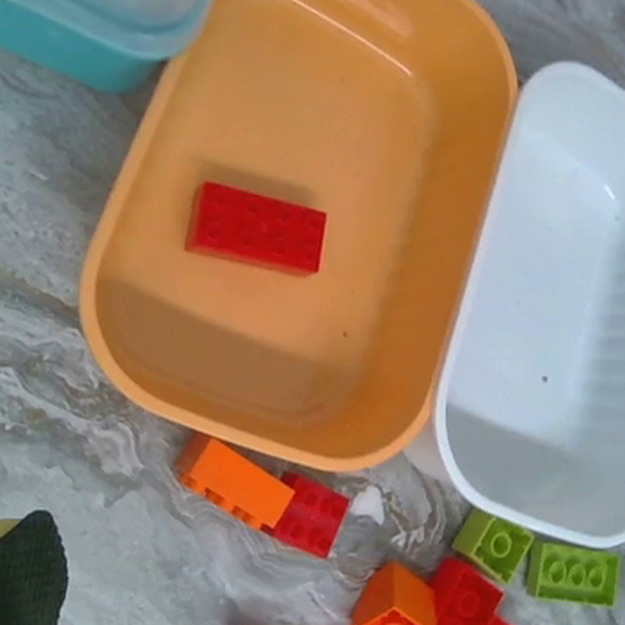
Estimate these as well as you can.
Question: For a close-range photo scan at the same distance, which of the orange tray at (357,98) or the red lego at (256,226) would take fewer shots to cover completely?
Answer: The red lego.

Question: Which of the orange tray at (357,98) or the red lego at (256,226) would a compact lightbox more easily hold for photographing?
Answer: The red lego.

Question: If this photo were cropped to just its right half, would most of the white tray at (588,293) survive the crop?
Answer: Yes.

